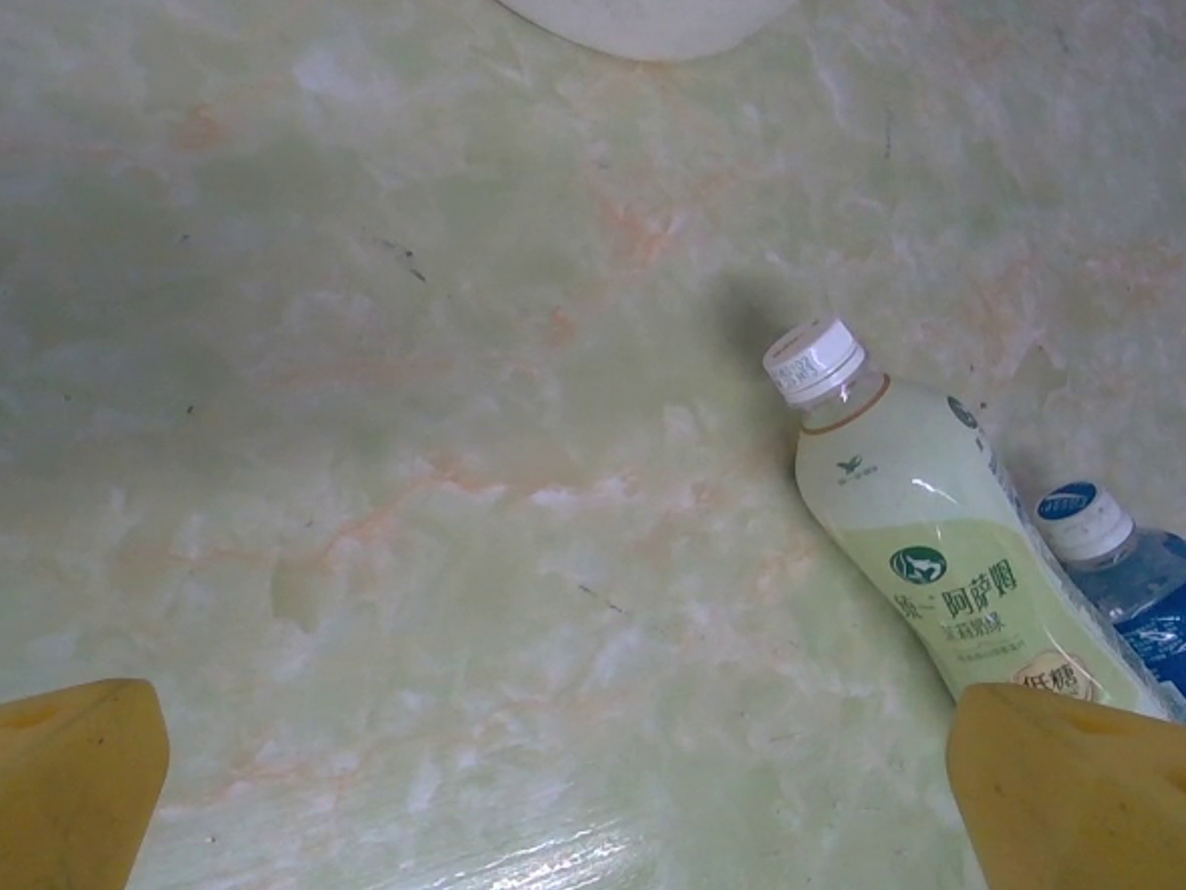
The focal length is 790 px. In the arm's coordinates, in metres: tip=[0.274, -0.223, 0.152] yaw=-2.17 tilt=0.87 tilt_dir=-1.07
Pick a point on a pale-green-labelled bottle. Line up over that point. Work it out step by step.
Pale-green-labelled bottle: at (917, 528)
Going straight down, the gripper lands at: (314, 640)
Error right in the image ≈ 0.179 m
Error up in the image ≈ 0.036 m
Image right, in the arm's axes = (cos(yaw), sin(yaw)) = (cos(-2.17), sin(-2.17)) = (-0.564, -0.826)
Image up, in the arm's axes = (-sin(yaw), cos(yaw)) = (0.826, -0.564)
Move = error right × image right + error up × image up = 0.179 × (-0.564, -0.826) + 0.036 × (0.826, -0.564) = (-0.071, -0.168) m
Target = tip + move = (0.274, -0.223) + (-0.071, -0.168) = (0.203, -0.391) m
Length of the move = √((-0.071)² + (-0.168)²) = 0.182 m
Lined up already (within 0.02 m)? 0.182 ≥ 0.02, so no
